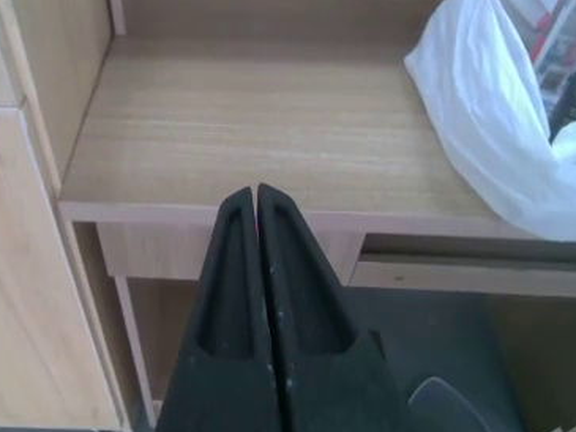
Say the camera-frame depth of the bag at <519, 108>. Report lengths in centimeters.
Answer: roughly 49 centimeters
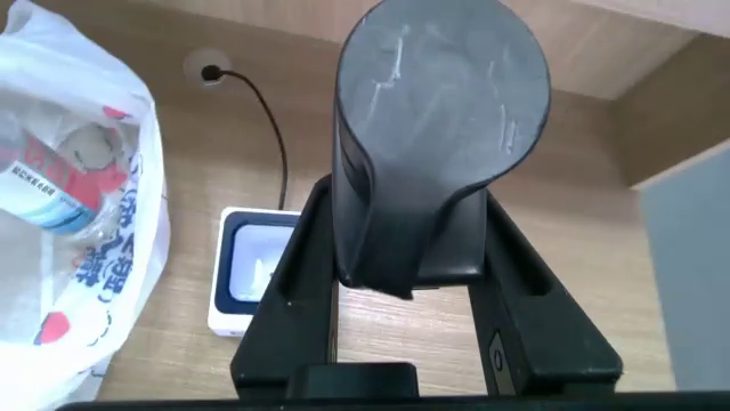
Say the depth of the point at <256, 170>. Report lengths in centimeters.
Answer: roughly 43 centimeters
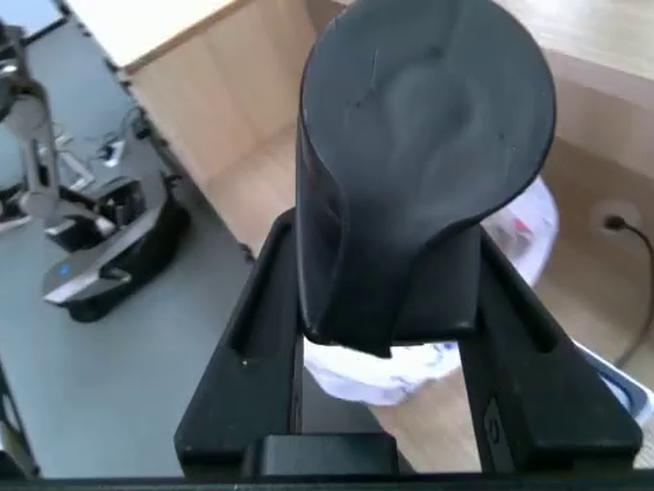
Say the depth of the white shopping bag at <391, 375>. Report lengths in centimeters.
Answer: roughly 43 centimeters
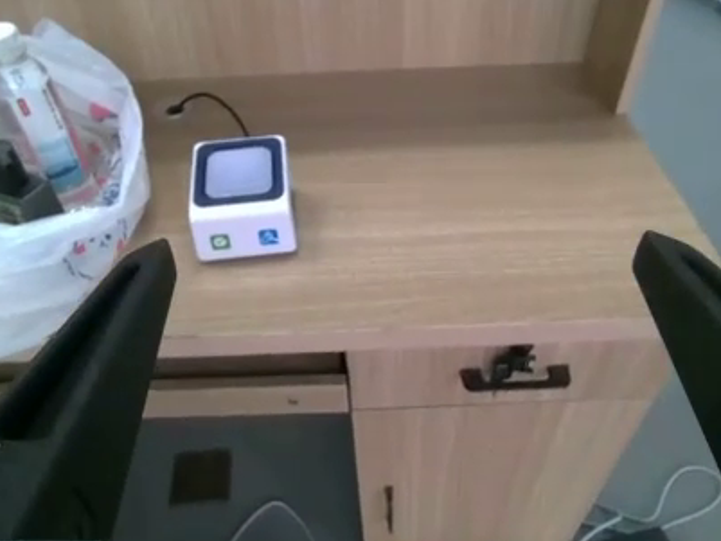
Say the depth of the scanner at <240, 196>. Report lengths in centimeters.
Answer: roughly 55 centimeters
